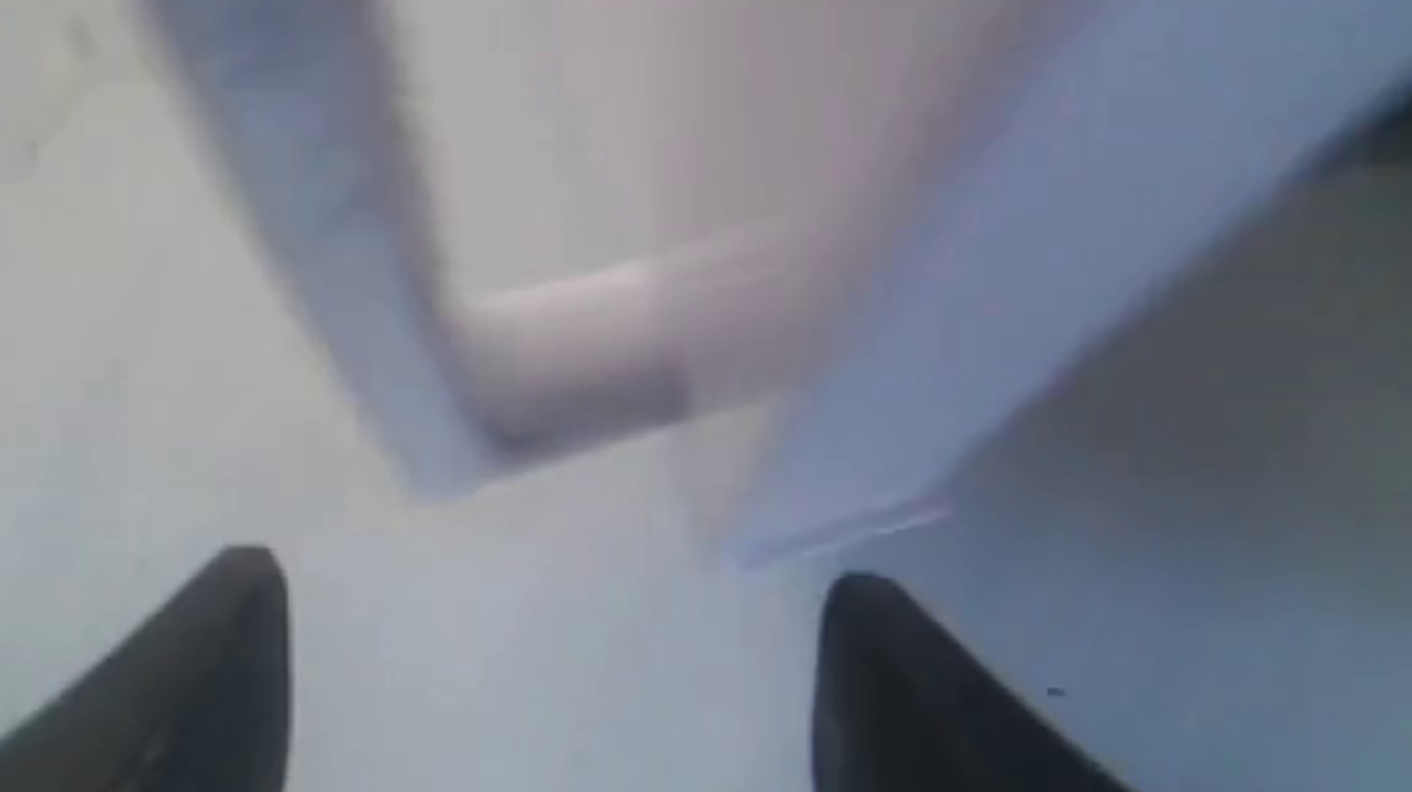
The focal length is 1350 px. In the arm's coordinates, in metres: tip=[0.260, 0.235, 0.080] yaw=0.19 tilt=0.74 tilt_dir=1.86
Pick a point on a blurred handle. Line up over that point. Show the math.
Blurred handle: pixel (566, 352)
Going straight down, the gripper lands at: (596, 736)
Gap right in the image: about -0.006 m
Gap up in the image: about 0.059 m
Image right, in the arm's axes = (cos(yaw), sin(yaw)) = (cos(0.19), sin(0.19)) = (0.982, 0.189)
Image up, in the arm's axes = (-sin(yaw), cos(yaw)) = (-0.189, 0.982)
Move = gap right * image right + gap up * image up = -0.006 * (0.982, 0.189) + 0.059 * (-0.189, 0.982) = (-0.017, 0.057) m
New position = tip + move = (0.260, 0.235) + (-0.017, 0.057) = (0.243, 0.292) m
Length of the move = sqrt((-0.017)^2 + 0.057^2) = 0.059 m
Lined up before moving (within 0.02 m)? 0.059 >= 0.02, so no
